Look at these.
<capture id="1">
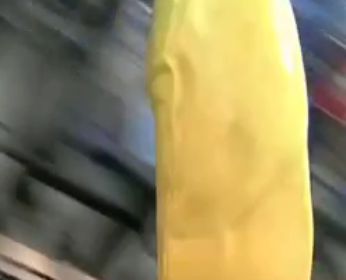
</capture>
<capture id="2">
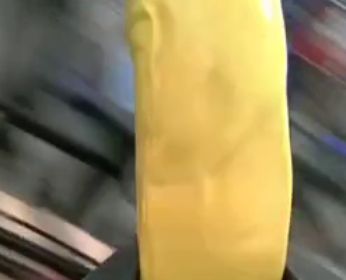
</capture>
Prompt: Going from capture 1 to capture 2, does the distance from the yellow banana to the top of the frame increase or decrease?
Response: decrease

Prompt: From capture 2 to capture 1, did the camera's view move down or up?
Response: up

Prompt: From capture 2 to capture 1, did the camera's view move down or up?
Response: up

